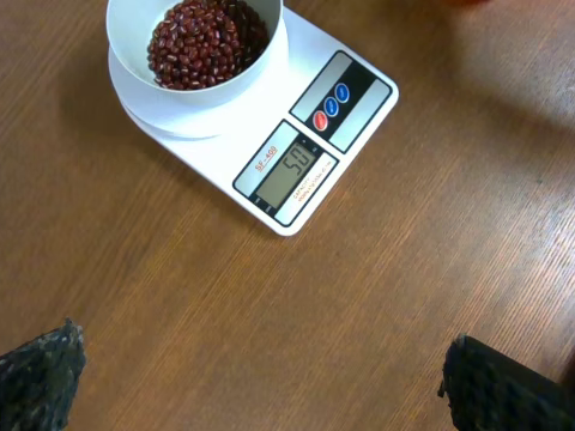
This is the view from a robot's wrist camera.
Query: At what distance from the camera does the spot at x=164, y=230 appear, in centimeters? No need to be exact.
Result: 32 cm
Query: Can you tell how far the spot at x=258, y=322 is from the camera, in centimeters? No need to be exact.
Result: 30 cm
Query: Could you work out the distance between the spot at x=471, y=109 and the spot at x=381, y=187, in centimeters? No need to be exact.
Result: 10 cm
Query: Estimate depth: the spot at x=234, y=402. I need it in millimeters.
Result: 292 mm
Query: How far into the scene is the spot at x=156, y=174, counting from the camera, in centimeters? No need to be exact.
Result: 33 cm
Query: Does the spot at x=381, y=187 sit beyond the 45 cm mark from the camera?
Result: no
